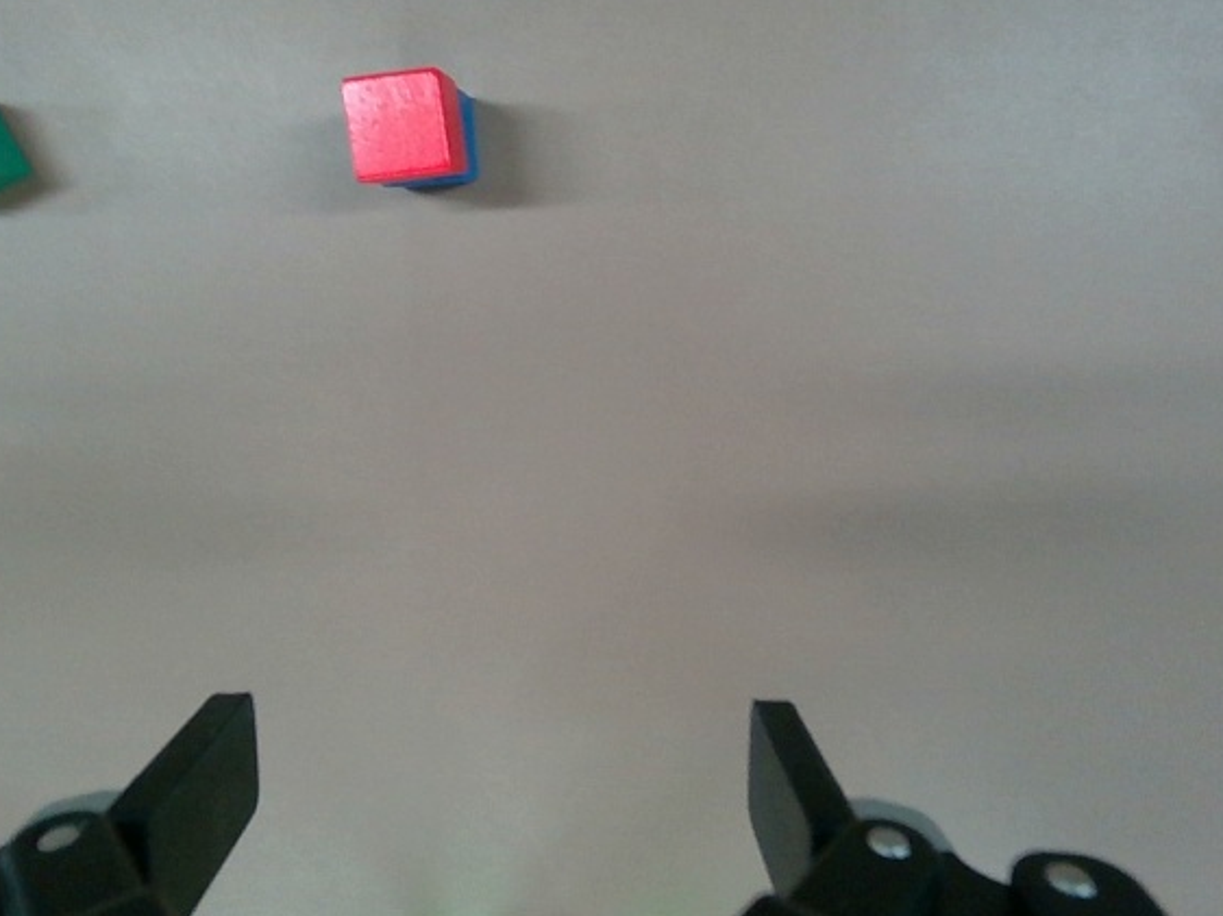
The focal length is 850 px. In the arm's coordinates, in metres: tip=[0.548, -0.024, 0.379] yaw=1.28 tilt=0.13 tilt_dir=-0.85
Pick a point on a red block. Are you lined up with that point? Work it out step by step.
Red block: at (403, 112)
Going straight down, the gripper lands at: (584, 375)
Error right in the picture: about -0.083 m
Error up in the picture: about 0.149 m
Picture right, in the arm's axes = (cos(yaw), sin(yaw)) = (cos(1.28), sin(1.28)) = (0.287, 0.958)
Picture up, in the arm's axes = (-sin(yaw), cos(yaw)) = (-0.958, 0.287)
Move = error right * picture right + error up * picture up = -0.083 * (0.287, 0.958) + 0.149 * (-0.958, 0.287) = (-0.167, -0.037) m
Goal = tip + move = (0.548, -0.024) + (-0.167, -0.037) = (0.381, -0.061) m
Distance to move = sqrt((-0.167)^2 + (-0.037)^2) = 0.171 m
Lined up (within 0.02 m)? 0.171 >= 0.02, so no
